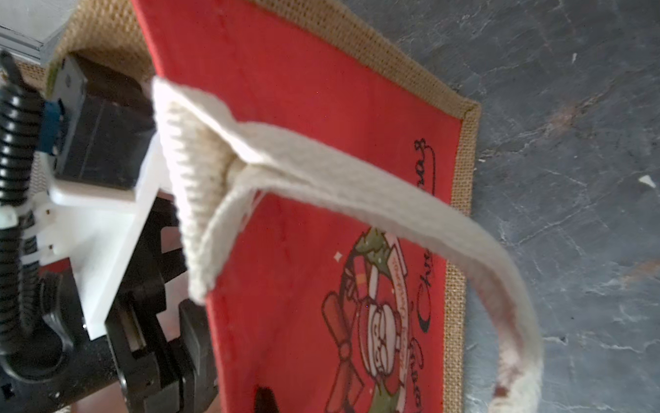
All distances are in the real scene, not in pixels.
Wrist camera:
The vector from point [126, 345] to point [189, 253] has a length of 3.9 inches.
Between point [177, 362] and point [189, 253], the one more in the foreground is point [189, 253].
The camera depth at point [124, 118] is 3.5 inches.
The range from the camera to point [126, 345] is 4.9 inches.
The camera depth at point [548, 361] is 10.5 inches.
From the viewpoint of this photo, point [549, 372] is 10.5 inches away.
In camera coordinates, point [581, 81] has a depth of 10.5 inches.
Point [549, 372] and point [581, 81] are 7.4 inches apart.
